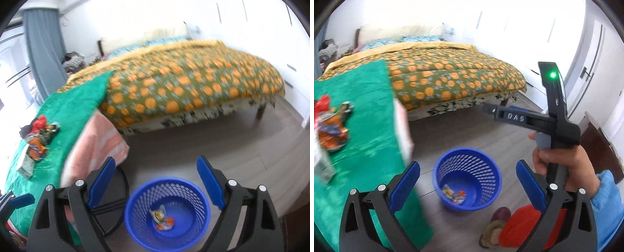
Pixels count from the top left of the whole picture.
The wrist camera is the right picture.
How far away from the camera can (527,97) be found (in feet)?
5.395

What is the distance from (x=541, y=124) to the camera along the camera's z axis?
0.413 feet

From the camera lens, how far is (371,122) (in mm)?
195

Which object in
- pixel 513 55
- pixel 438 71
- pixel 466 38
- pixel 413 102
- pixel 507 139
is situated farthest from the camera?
pixel 466 38

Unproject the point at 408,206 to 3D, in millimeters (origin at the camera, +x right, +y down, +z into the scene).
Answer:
(-82, 108, 120)

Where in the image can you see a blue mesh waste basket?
[468, 178]

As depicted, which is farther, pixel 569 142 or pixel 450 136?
pixel 450 136

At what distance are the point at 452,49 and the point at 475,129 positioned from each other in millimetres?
957

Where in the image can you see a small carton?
(320, 165)

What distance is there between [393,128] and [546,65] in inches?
10.73

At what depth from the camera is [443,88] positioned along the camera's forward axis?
55.2cm

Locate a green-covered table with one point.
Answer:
(367, 124)

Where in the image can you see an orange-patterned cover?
[449,77]

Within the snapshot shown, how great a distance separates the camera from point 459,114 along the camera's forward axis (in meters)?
1.047

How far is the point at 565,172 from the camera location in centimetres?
12.2

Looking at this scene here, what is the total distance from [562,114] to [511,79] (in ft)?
2.879

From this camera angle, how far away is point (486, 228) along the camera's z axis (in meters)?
0.399

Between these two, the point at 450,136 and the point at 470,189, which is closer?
the point at 470,189

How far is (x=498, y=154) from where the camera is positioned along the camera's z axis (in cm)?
82.1

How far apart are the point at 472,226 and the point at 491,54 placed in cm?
236.3

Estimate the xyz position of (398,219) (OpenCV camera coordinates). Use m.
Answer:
(-0.092, 0.119, 0.098)
